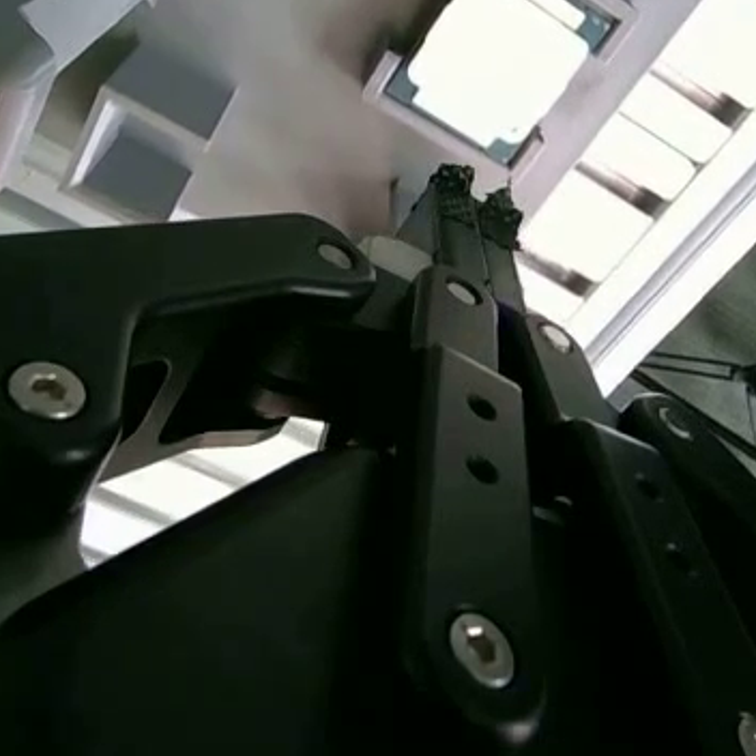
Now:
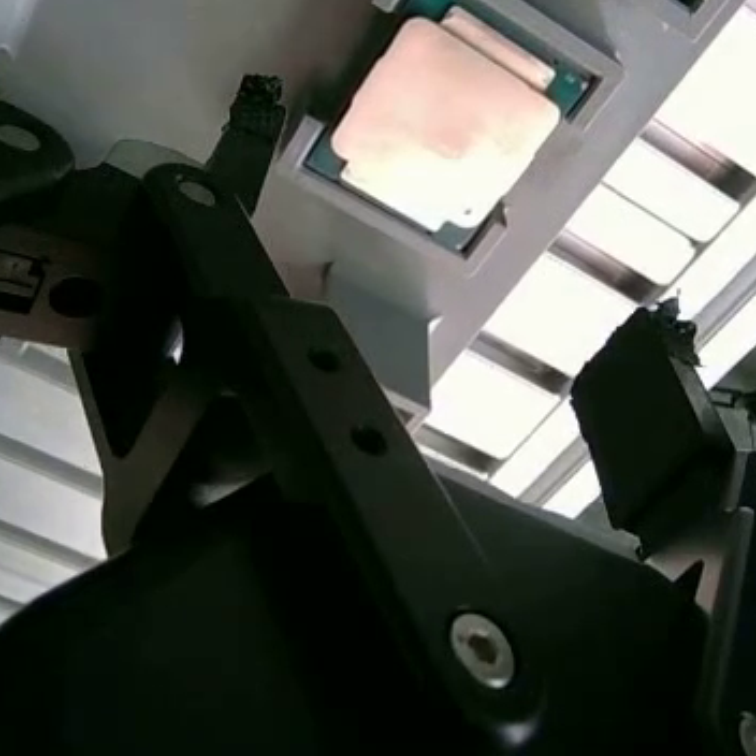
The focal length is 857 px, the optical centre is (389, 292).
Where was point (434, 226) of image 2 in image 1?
[487, 143]
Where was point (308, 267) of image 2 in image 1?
[378, 181]
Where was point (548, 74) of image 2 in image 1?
[579, 17]
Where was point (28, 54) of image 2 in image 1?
[164, 3]
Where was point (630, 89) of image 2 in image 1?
[643, 29]
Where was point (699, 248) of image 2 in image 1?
[698, 167]
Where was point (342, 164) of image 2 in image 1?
[415, 90]
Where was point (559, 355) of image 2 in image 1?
[582, 263]
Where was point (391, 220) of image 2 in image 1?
[452, 137]
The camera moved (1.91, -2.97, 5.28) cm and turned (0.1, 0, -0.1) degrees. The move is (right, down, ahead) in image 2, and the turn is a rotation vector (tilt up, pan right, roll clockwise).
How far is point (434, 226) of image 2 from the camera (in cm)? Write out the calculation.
In image 1: (487, 143)
Lens distortion: small
Corrected for the turn = (487, 143) rotated by (-0.1, 0, 0.1) degrees = (487, 145)
Shift in y = 145 - 226 = -81 px
Pixels from centre = 145 - 292 = -147 px
Depth = (focal length * move down - pixels from centre * move ahead) / shift = (857 * (-2.97) - (-147) * 5.28) / (-81) = (-2545.29 - (-776.16)) / (-81) = -1769.13 / (-81) = 21.8 cm
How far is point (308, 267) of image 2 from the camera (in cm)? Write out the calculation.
In image 1: (378, 181)
Lens distortion: small
Corrected for the turn = (378, 181) rotated by (-0.1, 0, 0.1) degrees = (378, 183)
Shift in y = 183 - 267 = -84 px
Pixels from centre = 183 - 292 = -109 px
Depth = (focal length * move down - pixels from centre * move ahead) / shift = (857 * (-2.97) - (-109) * 5.28) / (-84) = (-2545.29 - (-575.52)) / (-84) = -1969.77 / (-84) = 23.4 cm
